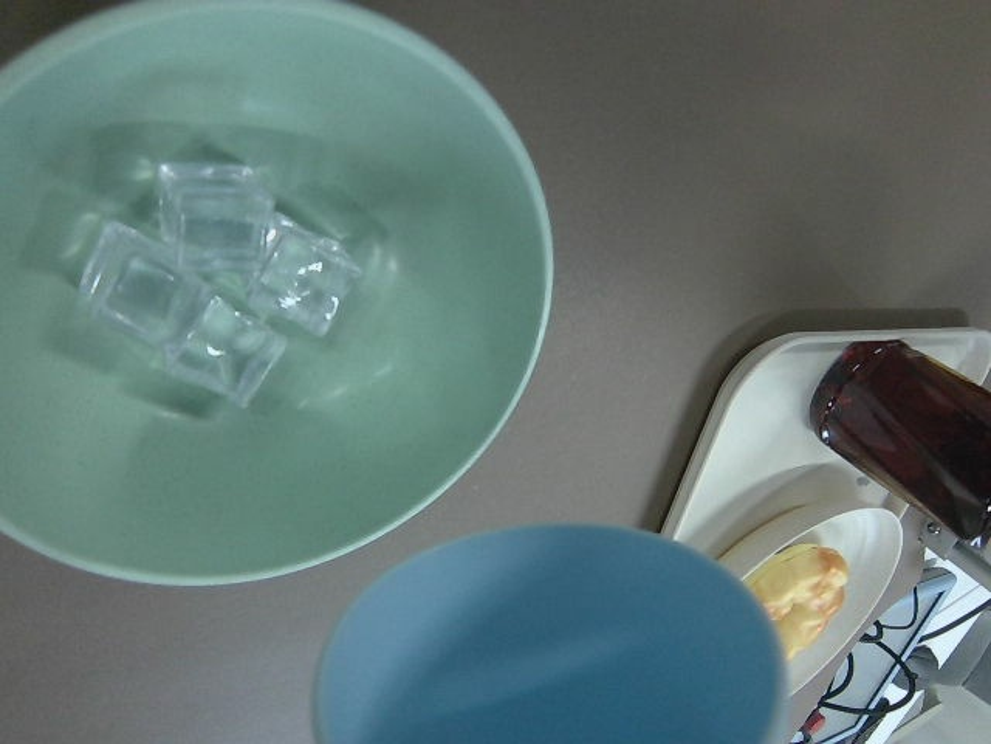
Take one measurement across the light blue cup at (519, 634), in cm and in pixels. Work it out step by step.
True size ≈ 11.2 cm
Edges: (335, 634), (773, 634)
Apparent size = 773 − 335 = 438 px
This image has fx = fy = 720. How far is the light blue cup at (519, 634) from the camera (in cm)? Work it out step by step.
Depth = focal length × true size / apparent size = 720 × 11.2 / 438 = 18.4 cm
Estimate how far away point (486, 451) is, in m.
0.28
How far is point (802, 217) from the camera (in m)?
0.30
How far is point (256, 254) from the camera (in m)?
0.20
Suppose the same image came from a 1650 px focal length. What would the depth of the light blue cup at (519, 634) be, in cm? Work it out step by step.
Depth = focal length × true size / apparent size = 1650 × 11.2 / 438 = 42.2 cm
